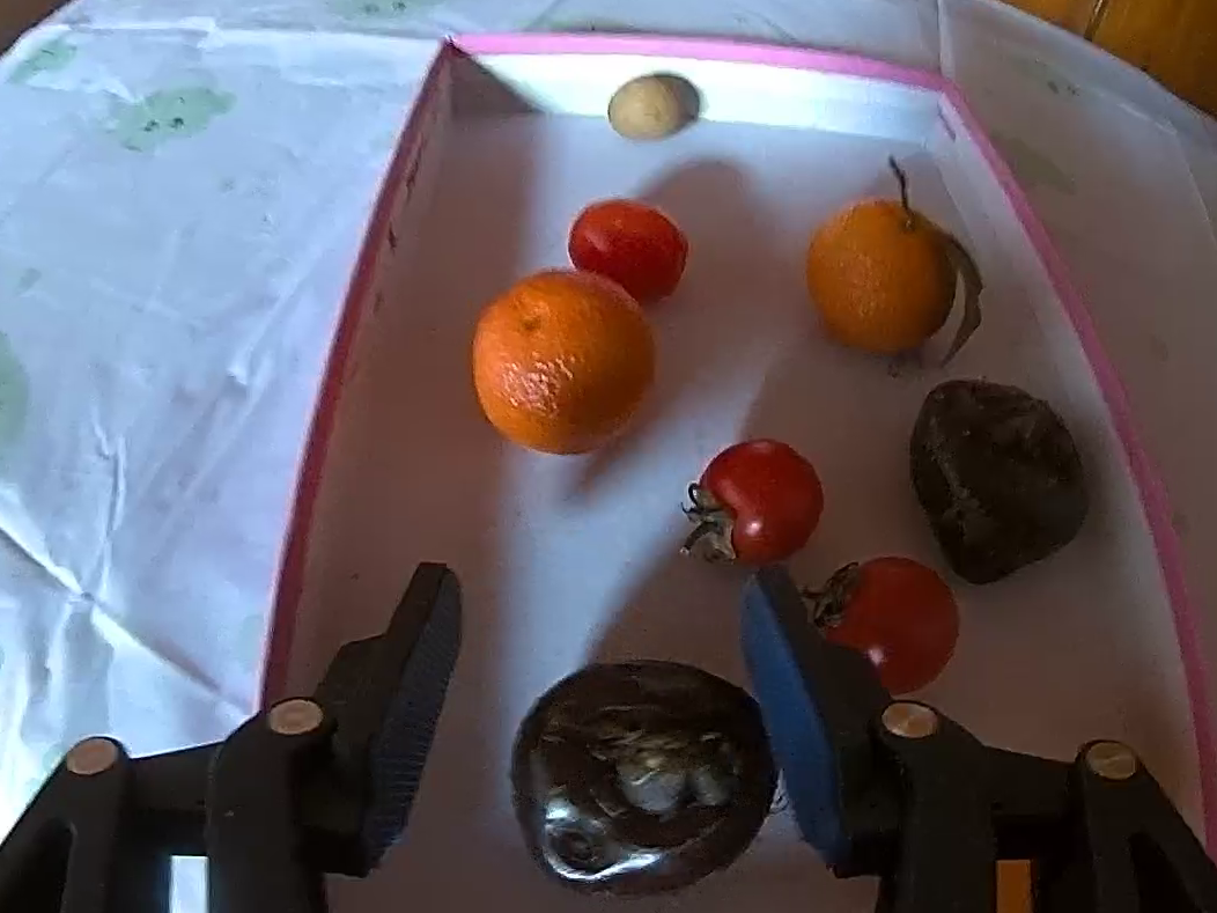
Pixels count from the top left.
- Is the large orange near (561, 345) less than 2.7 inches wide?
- Yes
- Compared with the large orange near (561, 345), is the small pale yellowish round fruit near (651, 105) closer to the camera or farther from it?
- Farther
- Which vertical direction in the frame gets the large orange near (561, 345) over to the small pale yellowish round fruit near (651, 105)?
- Up
